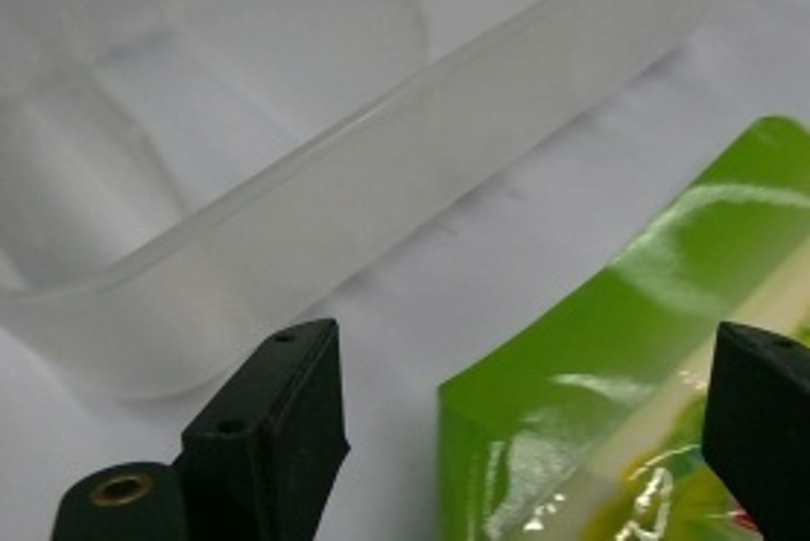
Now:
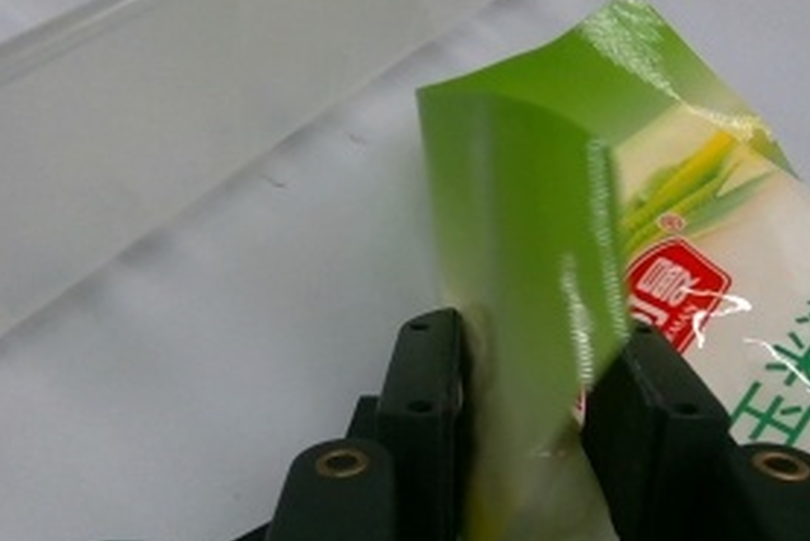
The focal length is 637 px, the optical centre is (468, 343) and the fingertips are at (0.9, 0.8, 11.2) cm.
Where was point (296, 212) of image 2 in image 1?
[468, 253]
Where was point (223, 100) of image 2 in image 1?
[415, 172]
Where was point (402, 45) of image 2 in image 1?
[557, 119]
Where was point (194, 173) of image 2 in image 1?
[392, 227]
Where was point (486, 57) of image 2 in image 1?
[632, 122]
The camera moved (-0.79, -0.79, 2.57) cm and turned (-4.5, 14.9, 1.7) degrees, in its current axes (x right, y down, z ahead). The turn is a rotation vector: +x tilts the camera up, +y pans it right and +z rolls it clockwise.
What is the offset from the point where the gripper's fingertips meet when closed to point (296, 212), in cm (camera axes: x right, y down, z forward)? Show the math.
Match in image 1: (468, 253)
Lens distortion: small, but there's too little parallax to triangulate reliably
Estimated depth ≈ 12.8 cm
Right of the camera = (x - centre x) * depth / focal length = (296 - 468) * 12.8 / 637 = -3.5 cm
Down from the camera = (y - centre y) * depth / focal length = (212 - 343) * 12.8 / 637 = -2.6 cm
Offset = (right, down, depth) - fingertips = (-3.5, -2.6, 12.8) - (0.9, 0.8, 11.2) = (-4.4, -3.4, 1.6) cm
Between the fingers? no
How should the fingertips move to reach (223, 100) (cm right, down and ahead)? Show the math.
Match in image 1: (415, 172)
Lens distortion: small
Corrected for the turn = (415, 172) rotated by (4.5, -14.9, -1.7) degrees = (230, 109)
Shift in y = 109 - 100 = 9 px, too small to triangulate
Estimated depth ≈ 12.6 cm
Right of the camera = (x - centre x) * depth / focal length = (223 - 468) * 12.6 / 637 = -4.8 cm
Down from the camera = (y - centre y) * depth / focal length = (100 - 343) * 12.6 / 637 = -4.8 cm
Offset = (right, down, depth) - fingertips = (-4.8, -4.8, 12.6) - (0.9, 0.8, 11.2) = (-5.7, -5.6, 1.4) cm
Between the fingers? no
